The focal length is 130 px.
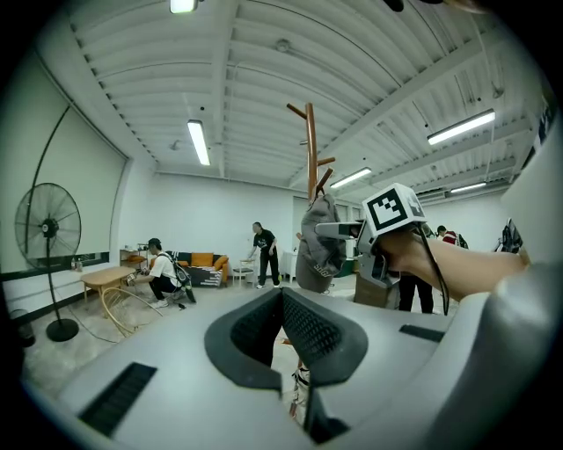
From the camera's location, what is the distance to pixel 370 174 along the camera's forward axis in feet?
14.040

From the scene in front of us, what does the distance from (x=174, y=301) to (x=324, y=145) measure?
5432 millimetres

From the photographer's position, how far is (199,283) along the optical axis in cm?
345.8

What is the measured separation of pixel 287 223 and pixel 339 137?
12.370ft

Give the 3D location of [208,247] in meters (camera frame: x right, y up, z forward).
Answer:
(-2.704, -0.864, 4.492)

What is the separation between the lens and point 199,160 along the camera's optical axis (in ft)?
12.242

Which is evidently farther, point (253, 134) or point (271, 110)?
point (253, 134)

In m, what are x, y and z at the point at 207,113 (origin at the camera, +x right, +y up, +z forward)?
(-1.540, 2.265, 2.037)

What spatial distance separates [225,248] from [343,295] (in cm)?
412.7

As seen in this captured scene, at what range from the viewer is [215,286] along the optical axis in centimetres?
374.6

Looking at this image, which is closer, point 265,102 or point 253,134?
point 265,102

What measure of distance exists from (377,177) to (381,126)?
260.2cm

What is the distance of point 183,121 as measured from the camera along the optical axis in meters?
2.100

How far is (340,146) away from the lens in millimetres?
2671

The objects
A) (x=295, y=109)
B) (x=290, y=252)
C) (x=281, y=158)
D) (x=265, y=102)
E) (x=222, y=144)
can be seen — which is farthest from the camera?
(x=290, y=252)

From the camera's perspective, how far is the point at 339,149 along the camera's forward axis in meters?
2.823

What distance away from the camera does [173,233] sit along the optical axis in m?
4.039

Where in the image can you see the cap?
(317, 243)
